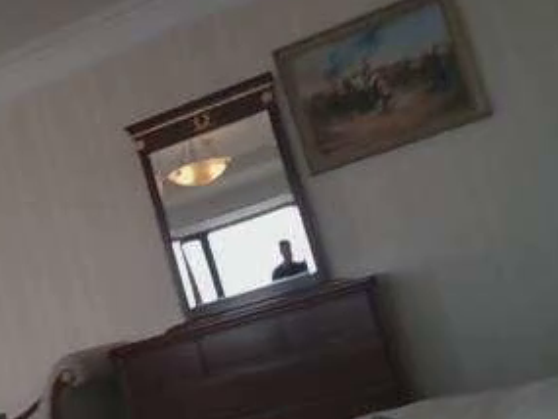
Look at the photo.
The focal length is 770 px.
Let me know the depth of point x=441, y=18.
Depth: 339.5 centimetres.

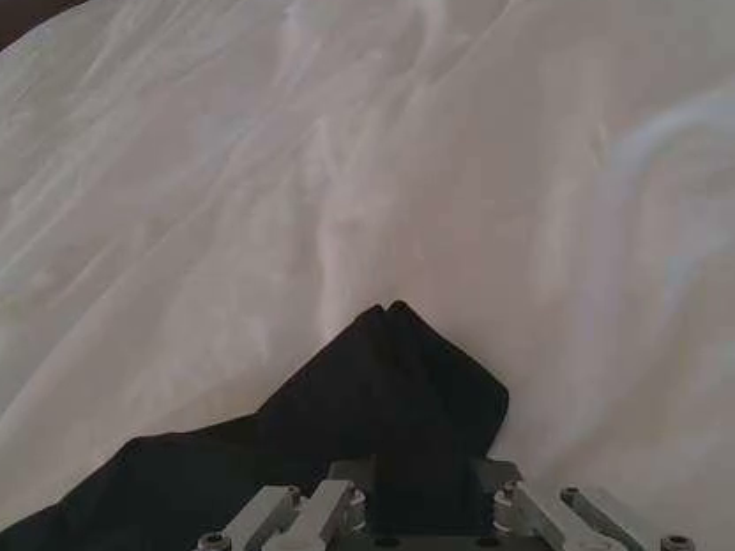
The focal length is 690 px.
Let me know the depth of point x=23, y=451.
Depth: 35.4 centimetres.

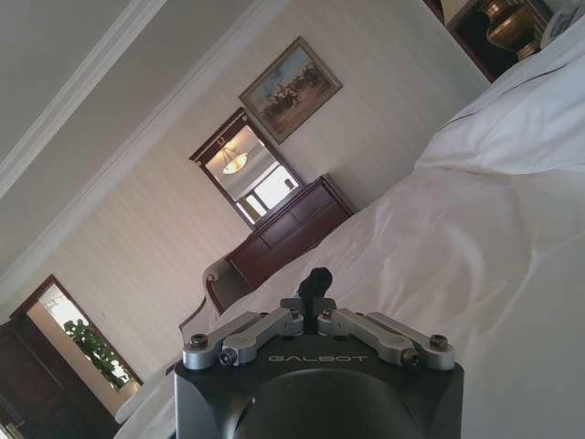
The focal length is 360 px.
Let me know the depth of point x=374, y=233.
Depth: 84.7 centimetres.

